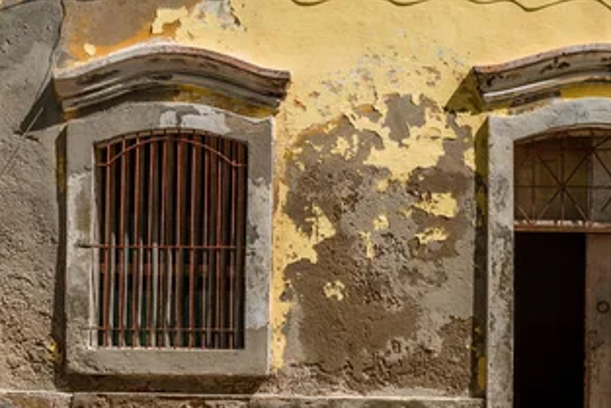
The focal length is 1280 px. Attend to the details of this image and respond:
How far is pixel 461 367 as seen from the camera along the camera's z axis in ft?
29.4

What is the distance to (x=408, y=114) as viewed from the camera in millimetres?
9006

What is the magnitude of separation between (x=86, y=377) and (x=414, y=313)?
236cm

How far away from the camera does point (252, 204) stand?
8.97 meters

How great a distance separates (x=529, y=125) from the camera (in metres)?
8.92

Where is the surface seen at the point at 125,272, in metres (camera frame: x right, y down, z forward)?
(-1.28, 0.49, 9.10)

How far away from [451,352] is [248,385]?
4.72ft

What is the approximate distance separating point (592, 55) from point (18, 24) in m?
4.06

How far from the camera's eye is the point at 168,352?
29.4ft

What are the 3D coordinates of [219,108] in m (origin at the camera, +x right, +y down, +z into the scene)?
(-0.61, -0.68, 9.02)

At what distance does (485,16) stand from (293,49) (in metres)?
1.36

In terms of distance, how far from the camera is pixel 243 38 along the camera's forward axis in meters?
9.08

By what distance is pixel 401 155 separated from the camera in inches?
354

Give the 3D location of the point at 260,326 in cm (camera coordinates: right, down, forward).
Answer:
(-31, 86, 890)

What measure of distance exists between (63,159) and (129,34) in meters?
1.01

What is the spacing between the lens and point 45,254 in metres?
9.09

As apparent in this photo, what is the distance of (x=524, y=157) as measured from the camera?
9193mm

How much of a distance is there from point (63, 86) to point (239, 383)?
2434 mm
